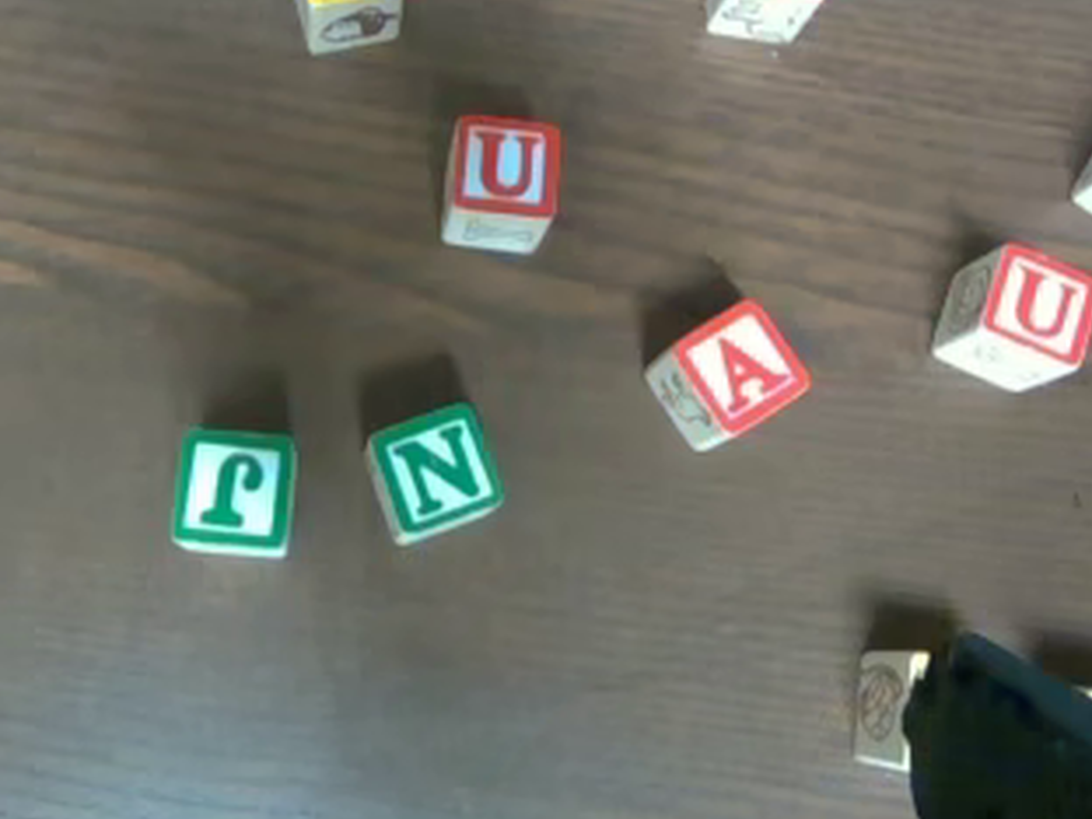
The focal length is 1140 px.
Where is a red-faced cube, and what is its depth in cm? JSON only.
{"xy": [726, 379], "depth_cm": 31.6}
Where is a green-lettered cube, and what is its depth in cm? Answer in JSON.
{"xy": [236, 474], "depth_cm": 30.2}
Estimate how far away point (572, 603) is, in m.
0.326
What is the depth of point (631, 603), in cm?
32.7
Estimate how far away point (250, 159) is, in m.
0.362
